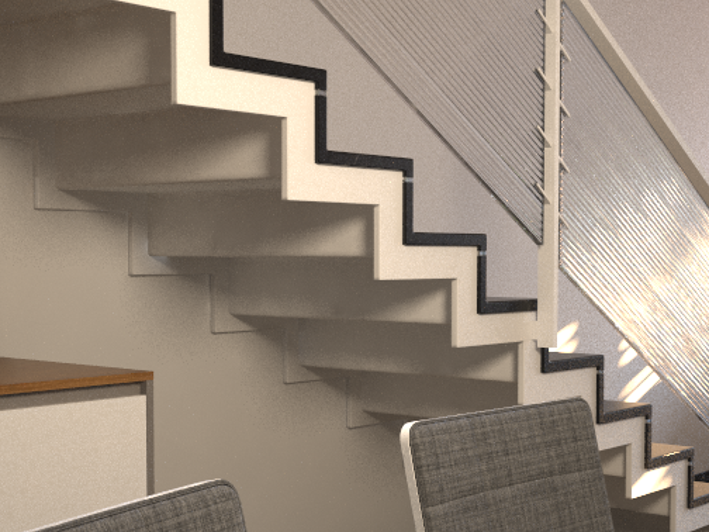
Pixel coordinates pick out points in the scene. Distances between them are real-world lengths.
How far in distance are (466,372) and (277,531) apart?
0.86m

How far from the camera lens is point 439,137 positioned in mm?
2912

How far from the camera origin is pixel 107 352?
3364 millimetres

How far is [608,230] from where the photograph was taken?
3.48 m

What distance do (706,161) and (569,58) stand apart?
2.98 meters

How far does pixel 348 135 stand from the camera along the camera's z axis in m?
4.08

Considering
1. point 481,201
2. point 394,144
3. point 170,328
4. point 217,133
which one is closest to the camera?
point 217,133

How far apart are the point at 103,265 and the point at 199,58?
3.55 feet

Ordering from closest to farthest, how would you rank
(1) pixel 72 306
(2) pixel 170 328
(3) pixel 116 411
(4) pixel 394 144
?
(3) pixel 116 411 < (1) pixel 72 306 < (2) pixel 170 328 < (4) pixel 394 144

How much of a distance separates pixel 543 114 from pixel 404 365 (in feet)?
2.79

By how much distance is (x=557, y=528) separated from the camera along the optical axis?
1815 millimetres

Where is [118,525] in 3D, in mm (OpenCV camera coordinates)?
(-206, 228, 1097)

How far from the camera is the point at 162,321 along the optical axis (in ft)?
11.5

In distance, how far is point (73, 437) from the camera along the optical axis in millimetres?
2544

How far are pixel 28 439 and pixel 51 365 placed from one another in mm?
400

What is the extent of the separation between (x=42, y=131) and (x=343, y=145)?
115 centimetres

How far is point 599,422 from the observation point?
139 inches

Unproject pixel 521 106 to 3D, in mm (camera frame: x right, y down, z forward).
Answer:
(421, -402, 3141)

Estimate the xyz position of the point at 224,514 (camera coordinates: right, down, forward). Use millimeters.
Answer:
(-127, 243, 1217)

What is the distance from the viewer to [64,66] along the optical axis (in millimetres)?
2691

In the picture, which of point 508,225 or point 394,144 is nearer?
point 394,144

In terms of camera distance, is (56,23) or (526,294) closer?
(56,23)

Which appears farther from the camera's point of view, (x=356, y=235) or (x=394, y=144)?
(x=394, y=144)
